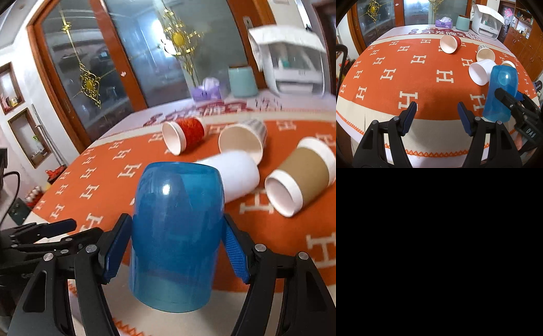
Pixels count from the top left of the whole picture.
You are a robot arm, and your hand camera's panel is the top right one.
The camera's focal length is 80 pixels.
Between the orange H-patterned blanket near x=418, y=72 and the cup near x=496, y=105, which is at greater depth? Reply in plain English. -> Farther: the orange H-patterned blanket
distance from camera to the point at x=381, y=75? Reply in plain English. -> Estimated at 211 millimetres.
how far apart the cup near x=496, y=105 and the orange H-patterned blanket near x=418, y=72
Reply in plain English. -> 213 millimetres
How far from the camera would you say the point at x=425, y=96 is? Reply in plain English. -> 183 millimetres, roughly.
